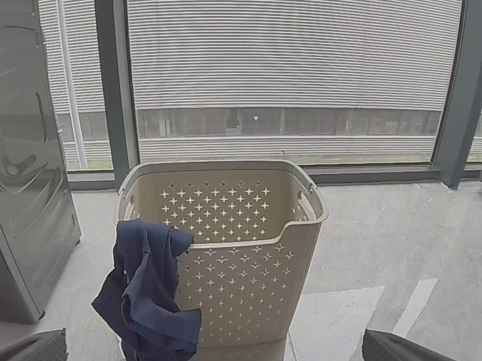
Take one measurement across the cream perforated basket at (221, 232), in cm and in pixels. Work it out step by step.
Actual size ≈ 41.2 cm
Endpoints: (220, 161), (223, 346)
Apparent size = √((223 - 220)² + (346 - 161)²) = 185 px
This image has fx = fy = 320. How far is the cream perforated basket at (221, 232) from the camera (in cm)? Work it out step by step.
Distance = focal length × actual size / apparent size = 320 × 41.2 / 185 = 71.3 cm
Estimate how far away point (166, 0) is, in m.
1.066
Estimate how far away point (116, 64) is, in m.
1.014
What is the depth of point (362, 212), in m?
1.138
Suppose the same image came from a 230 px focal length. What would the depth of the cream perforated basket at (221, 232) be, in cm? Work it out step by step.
Distance = focal length × actual size / apparent size = 230 × 41.2 / 185 = 51.2 cm
